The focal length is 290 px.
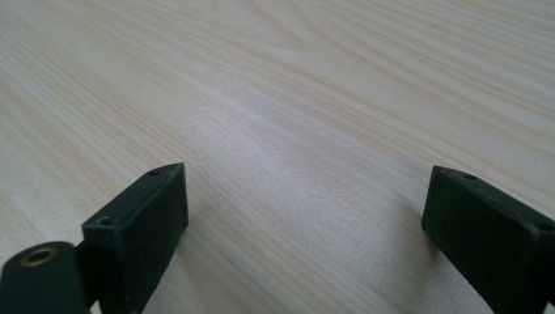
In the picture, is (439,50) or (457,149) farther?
(439,50)

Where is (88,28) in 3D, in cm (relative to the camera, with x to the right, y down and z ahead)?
(-10.1, -6.9, 15.1)

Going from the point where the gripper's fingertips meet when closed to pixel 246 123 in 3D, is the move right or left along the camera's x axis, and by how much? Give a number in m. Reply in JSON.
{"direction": "left", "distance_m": 0.022}

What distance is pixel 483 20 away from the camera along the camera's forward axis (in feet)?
0.510

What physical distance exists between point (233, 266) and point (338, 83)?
9.2cm

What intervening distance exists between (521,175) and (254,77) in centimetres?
11.8

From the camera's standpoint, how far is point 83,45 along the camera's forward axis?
14.5 cm

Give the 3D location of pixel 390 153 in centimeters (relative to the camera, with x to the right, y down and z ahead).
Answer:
(4.6, -0.1, 11.6)

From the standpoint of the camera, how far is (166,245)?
75 mm

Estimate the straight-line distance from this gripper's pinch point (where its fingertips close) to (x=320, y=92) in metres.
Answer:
0.042

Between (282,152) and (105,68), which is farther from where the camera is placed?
(105,68)

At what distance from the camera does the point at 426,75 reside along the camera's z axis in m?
0.136

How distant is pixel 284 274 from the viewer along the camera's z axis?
0.307 feet

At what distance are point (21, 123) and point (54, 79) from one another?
26 mm

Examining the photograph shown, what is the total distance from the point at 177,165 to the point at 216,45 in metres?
0.085

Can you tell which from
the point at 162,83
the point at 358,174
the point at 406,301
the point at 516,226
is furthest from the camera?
the point at 162,83

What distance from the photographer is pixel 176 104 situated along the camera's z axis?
5.00 inches

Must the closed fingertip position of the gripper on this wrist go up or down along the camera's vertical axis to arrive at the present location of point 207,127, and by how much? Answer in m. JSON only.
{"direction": "up", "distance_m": 0.019}

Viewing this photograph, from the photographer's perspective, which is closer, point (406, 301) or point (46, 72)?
point (406, 301)

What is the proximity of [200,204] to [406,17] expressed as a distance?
147 millimetres

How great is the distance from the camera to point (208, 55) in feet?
0.465

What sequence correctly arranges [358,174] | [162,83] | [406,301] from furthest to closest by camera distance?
[162,83]
[358,174]
[406,301]

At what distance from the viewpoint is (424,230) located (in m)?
0.100

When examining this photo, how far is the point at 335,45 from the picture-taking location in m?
0.146

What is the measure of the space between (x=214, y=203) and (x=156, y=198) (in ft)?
0.125

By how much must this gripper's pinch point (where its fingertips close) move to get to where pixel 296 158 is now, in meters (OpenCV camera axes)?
(-0.001, -0.006, 0.002)

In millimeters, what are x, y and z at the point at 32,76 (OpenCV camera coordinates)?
(-117, -38, 134)
